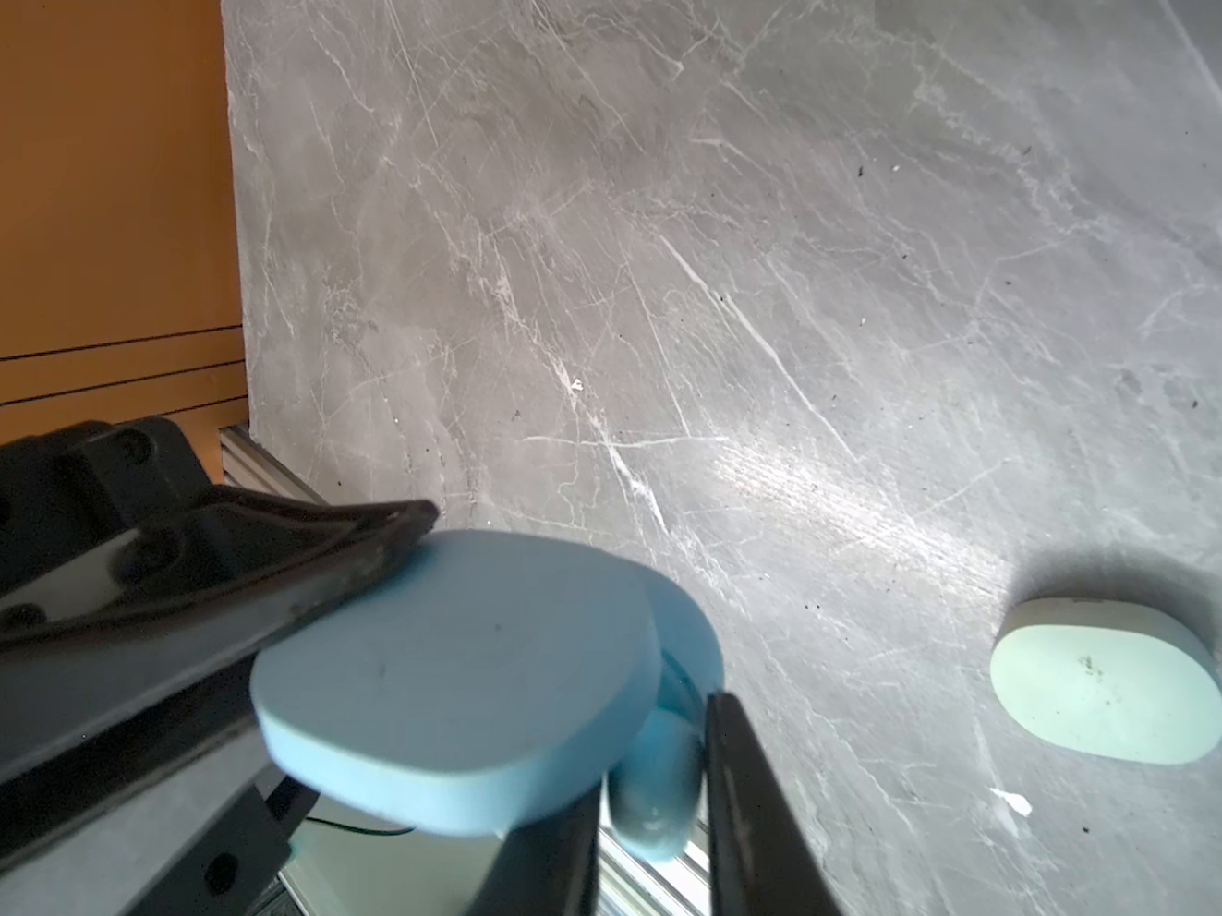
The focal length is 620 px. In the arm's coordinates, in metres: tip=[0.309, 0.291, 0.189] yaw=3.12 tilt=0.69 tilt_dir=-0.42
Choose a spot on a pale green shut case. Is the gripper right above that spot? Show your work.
Pale green shut case: at (1109, 684)
Where the gripper would land: (706, 660)
Gap right in the picture ≈ 0.062 m
Gap up in the picture ≈ -0.057 m
Picture right, in the arm's axes = (cos(yaw), sin(yaw)) = (cos(3.12), sin(3.12)) = (-1.000, 0.022)
Picture up, in the arm's axes = (-sin(yaw), cos(yaw)) = (-0.022, -1.000)
Move = gap right × picture right + gap up × picture up = 0.062 × (-1.000, 0.022) + (-0.057) × (-0.022, -1.000) = (-0.061, 0.058) m
New position = tip + move = (0.309, 0.291) + (-0.061, 0.058) = (0.248, 0.349) m
Distance to move = √((-0.061)² + 0.058²) = 0.084 m
Lined up (within 0.02 m)? 0.084 ≥ 0.02, so no
